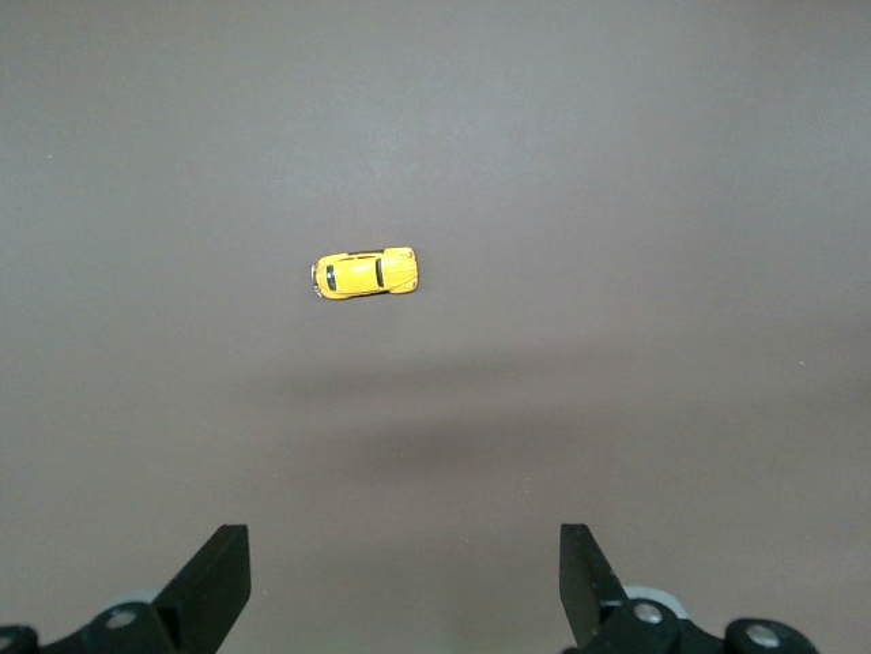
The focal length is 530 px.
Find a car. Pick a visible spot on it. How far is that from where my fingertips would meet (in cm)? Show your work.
Where the fingertips would meet: pixel (406, 532), depth ≈ 16.4 cm
Car: pixel (361, 273), depth ≈ 53.4 cm
Forward = object depth − fingertip depth = 53.4 − 16.4 = 37.0 cm
Right of the fingertips ≈ -6.9 cm
Down from the fingertips ≈ -12.3 cm
Total distance = √(forward² + right² + down²) = √(37.0² + (-6.9)² + (-12.3)²) = 39.6 cm
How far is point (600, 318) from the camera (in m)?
0.579
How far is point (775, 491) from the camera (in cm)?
62.3
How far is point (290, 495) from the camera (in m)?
0.604
